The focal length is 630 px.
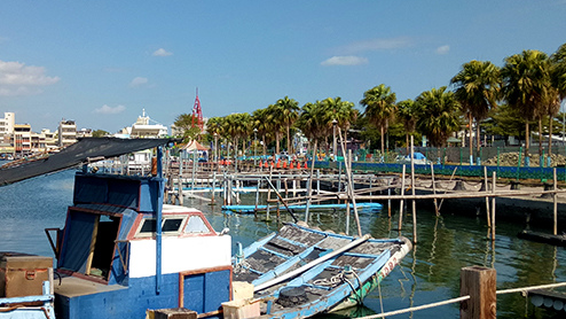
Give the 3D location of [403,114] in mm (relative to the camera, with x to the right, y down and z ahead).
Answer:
(12214, -4548, 66026)

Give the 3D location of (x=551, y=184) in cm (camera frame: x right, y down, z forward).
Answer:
(1586, 151, 3894)

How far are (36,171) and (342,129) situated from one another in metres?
61.7

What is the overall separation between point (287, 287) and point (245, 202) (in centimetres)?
3501

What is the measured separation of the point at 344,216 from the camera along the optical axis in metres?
43.1

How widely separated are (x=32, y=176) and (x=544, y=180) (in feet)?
123

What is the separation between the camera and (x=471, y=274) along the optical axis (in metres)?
5.53

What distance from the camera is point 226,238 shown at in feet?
40.3

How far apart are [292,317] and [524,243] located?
19.2 m

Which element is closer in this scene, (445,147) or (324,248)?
(324,248)

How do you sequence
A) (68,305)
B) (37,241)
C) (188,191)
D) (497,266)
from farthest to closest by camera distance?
1. (188,191)
2. (37,241)
3. (497,266)
4. (68,305)

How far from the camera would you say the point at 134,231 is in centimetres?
1097

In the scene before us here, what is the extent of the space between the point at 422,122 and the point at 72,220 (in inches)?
2104

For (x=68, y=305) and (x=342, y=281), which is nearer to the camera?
(x=68, y=305)

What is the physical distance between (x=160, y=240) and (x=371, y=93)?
56315 mm

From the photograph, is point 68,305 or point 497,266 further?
point 497,266

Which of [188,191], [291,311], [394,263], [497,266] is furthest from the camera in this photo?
[188,191]

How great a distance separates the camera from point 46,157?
444 inches

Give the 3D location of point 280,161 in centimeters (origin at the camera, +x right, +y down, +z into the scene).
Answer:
(-34, 20, 6305)

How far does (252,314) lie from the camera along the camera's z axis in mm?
12572

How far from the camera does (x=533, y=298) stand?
15.1 metres

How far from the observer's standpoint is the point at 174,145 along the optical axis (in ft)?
40.4

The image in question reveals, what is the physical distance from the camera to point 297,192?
168 ft
